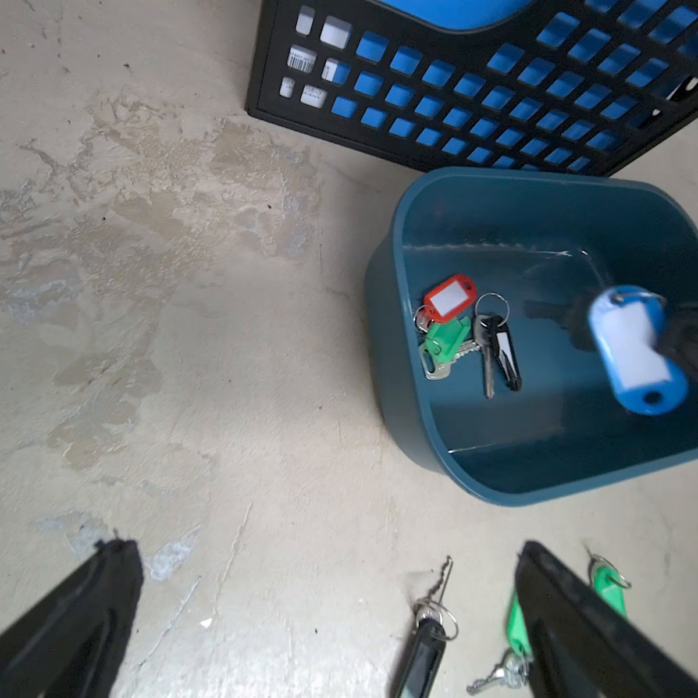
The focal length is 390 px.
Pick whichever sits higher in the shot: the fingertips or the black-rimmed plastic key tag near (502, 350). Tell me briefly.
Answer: In the shot, the black-rimmed plastic key tag near (502, 350) appears higher than the fingertips.
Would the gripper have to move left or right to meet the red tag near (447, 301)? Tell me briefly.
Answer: Going by the photo, right.
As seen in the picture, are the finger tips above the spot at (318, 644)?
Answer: Yes.
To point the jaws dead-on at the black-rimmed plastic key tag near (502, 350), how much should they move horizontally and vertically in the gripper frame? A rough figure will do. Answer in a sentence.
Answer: You'd move 118 mm right and 38 mm down.
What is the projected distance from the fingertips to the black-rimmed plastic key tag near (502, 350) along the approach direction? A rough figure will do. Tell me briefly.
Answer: About 171 mm, forward only.
